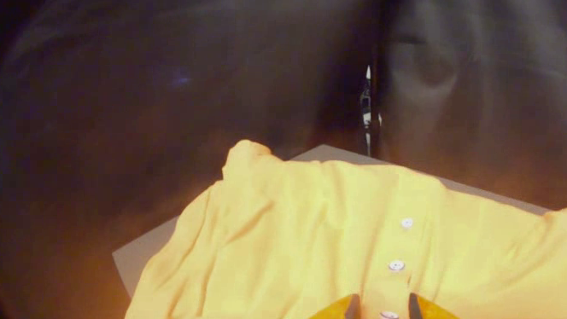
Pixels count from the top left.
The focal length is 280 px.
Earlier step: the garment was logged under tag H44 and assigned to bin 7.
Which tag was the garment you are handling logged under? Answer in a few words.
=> Tag H44
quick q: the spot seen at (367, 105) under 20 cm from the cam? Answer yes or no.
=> no
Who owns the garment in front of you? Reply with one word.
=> Unknown
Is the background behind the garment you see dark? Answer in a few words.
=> Yes, it is dark
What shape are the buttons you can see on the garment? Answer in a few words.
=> Round
